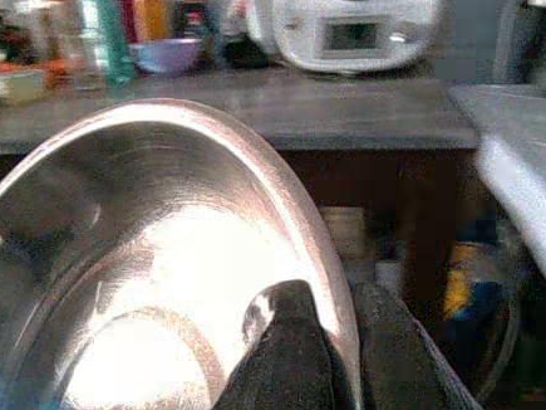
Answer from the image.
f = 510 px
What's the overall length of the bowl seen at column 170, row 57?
roughly 128 millimetres
